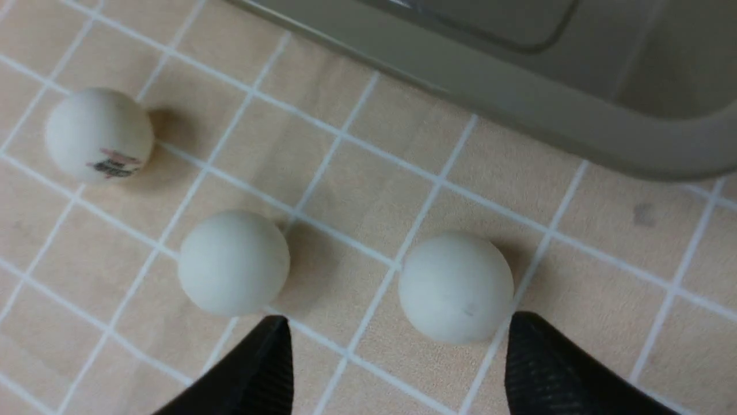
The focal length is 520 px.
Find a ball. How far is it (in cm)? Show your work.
Pixel: (456, 284)
Opposite edges: (400, 275), (511, 300)
Apparent size = √((511 − 400)² + (300 − 275)²) = 114 px
True size ≈ 3.8 cm
Depth = focal length × true size / apparent size = 520 × 3.8 / 114 = 17.3 cm
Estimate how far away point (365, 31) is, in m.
0.136
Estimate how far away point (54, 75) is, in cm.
25.2
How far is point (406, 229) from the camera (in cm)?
21.4
